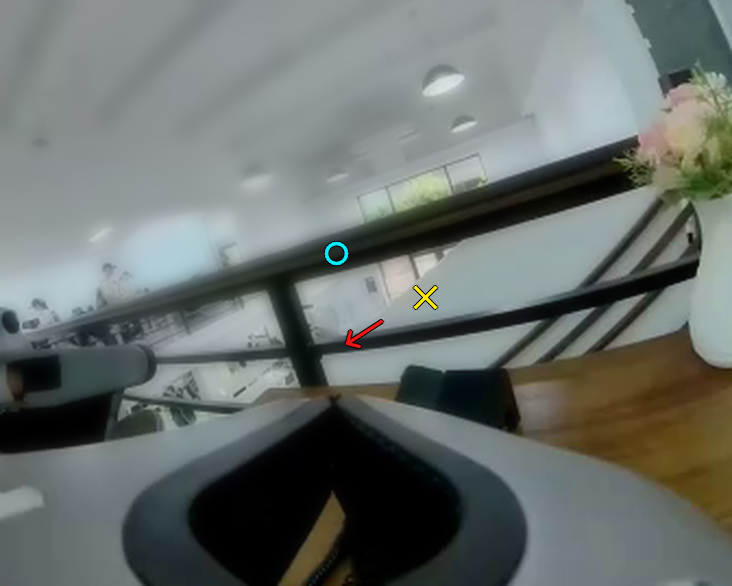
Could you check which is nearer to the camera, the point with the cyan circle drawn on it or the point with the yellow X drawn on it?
point with the cyan circle drawn on it
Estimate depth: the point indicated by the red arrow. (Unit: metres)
0.76
